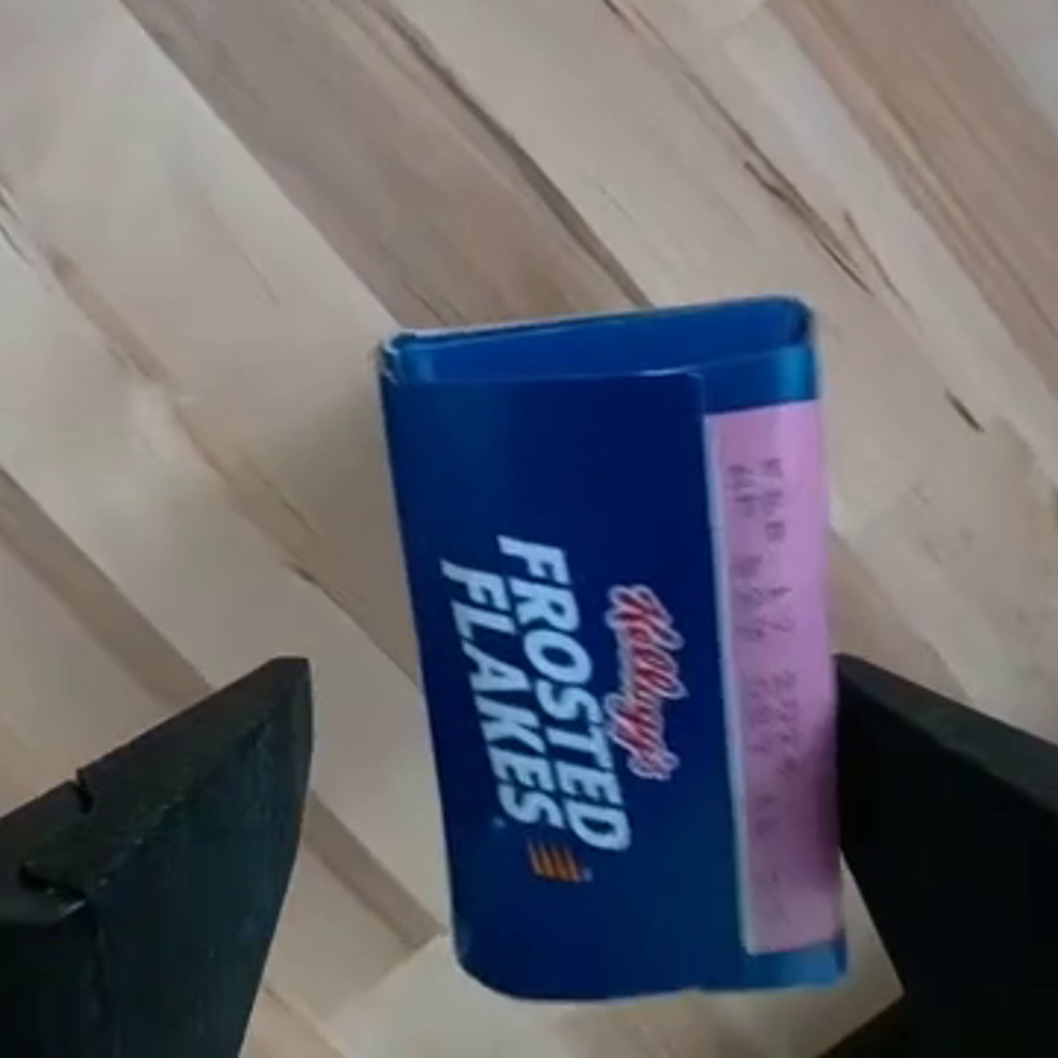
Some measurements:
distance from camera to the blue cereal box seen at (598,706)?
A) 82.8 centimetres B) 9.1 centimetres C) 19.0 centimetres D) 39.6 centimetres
B
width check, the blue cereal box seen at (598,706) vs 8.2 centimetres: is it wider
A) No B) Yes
A
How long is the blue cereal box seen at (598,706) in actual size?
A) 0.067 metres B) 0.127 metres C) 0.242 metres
A
